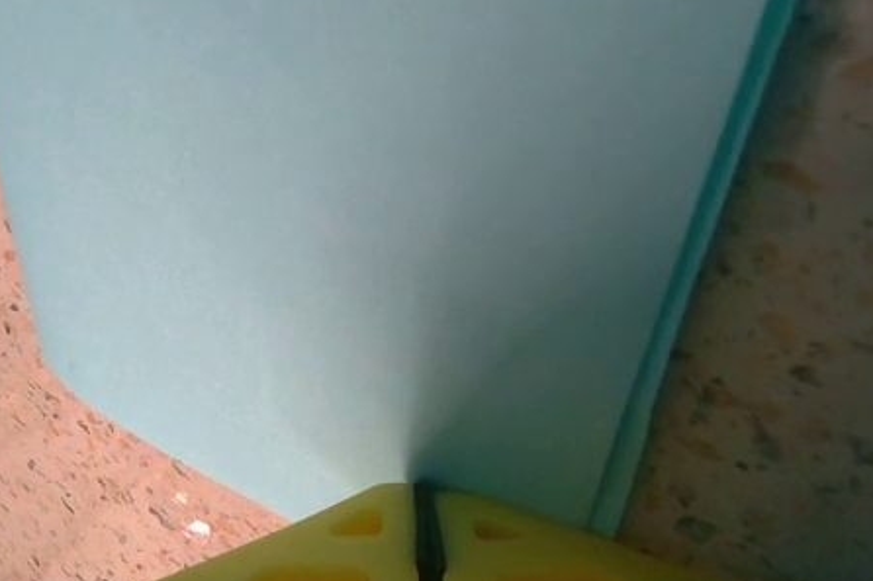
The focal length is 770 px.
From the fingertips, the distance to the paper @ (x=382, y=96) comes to 53 millimetres.
